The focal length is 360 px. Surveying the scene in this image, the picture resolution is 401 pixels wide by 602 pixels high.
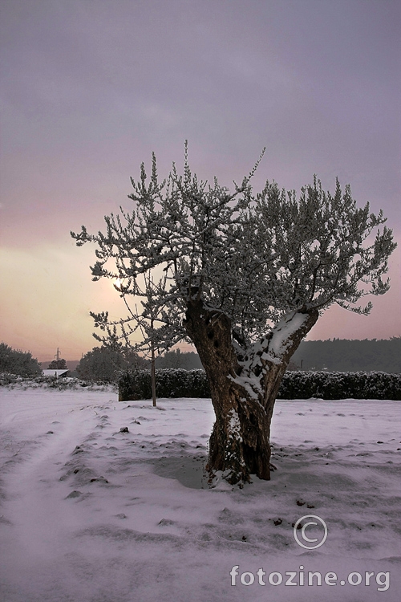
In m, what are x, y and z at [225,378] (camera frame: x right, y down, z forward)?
(0.43, 1.31, 6.07)

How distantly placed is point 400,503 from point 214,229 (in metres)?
4.86

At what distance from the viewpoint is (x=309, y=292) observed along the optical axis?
779 centimetres

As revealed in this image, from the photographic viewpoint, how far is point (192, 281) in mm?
6516

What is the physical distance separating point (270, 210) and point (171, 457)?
5.96m

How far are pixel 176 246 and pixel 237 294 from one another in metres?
1.43

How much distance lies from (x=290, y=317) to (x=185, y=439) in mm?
4380

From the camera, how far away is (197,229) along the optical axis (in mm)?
5832

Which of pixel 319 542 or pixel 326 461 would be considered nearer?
pixel 319 542

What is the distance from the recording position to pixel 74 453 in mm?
7773

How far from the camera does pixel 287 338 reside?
6789 millimetres

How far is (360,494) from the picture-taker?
5.23 metres

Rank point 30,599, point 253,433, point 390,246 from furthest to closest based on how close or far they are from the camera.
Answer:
1. point 390,246
2. point 253,433
3. point 30,599

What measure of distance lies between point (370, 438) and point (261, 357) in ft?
16.8

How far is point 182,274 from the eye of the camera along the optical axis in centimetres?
645

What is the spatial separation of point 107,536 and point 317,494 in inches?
120

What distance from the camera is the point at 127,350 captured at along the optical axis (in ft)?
23.3

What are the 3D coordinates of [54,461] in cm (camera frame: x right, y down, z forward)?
(-300, 329, 734)

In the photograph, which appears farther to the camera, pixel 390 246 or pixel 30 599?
pixel 390 246

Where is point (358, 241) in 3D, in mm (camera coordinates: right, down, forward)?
(3209, -1211, 7262)

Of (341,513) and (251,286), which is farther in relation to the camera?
(251,286)

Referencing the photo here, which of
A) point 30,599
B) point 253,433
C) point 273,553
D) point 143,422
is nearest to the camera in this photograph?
point 30,599

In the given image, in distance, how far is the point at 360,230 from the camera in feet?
23.6
